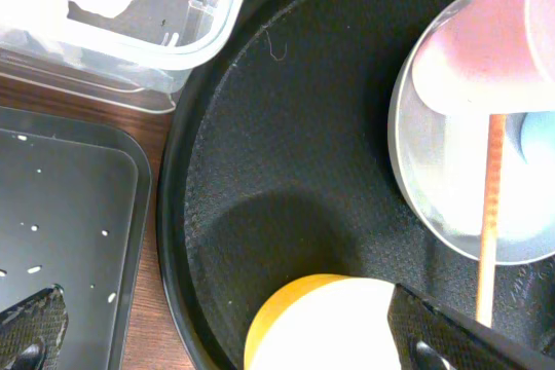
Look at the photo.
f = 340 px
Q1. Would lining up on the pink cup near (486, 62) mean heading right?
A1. Yes.

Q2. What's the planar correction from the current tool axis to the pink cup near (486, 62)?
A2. 0.126 m to the right, then 0.056 m up.

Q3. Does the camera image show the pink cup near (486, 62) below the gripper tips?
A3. No.

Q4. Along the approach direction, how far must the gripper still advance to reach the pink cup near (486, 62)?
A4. Roughly 0.101 m.

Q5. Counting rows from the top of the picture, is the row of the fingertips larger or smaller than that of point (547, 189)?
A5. Larger.

